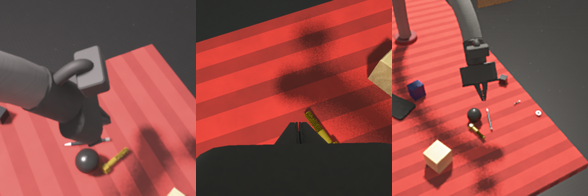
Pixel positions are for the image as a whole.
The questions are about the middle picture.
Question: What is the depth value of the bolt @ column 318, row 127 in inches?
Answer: 8 in

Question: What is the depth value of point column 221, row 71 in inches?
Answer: 11 in

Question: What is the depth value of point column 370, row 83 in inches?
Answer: 10 in

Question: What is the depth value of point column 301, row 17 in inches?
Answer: 12 in

